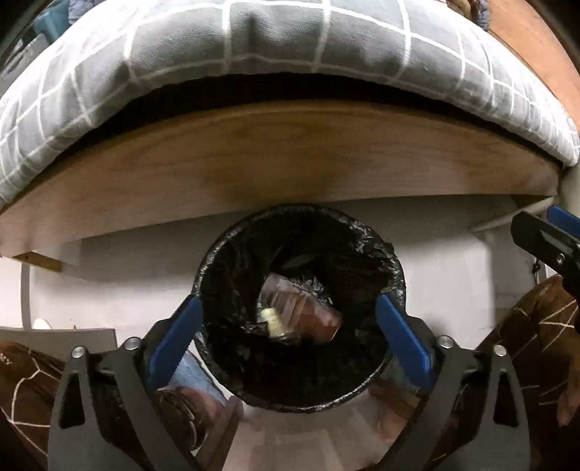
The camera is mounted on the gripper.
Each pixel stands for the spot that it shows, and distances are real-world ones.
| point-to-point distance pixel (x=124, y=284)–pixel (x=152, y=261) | 5.6 cm |
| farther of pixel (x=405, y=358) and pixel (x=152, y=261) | pixel (x=152, y=261) |
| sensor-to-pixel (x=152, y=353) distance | 6.2 cm |
